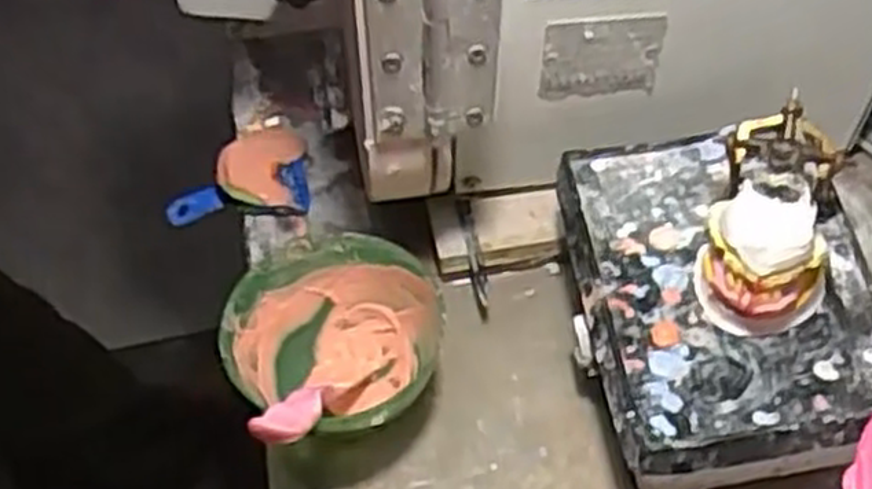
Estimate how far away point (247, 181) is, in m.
0.69
